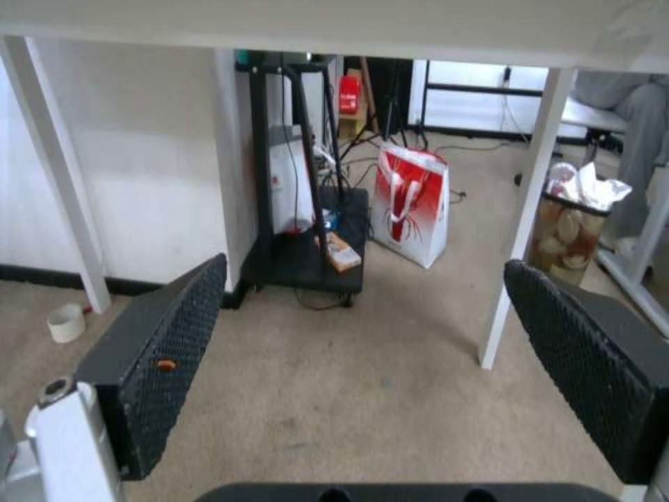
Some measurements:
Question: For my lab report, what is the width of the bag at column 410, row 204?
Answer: 0.311 metres

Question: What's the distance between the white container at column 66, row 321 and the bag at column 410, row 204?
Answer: 1.200 metres

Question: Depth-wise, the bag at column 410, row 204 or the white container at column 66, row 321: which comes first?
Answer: The white container

